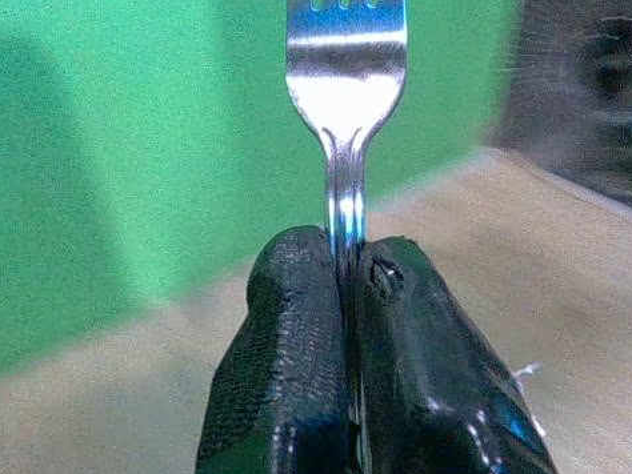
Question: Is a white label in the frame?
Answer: nope

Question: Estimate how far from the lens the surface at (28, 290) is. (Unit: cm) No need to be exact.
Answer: about 29 centimetres

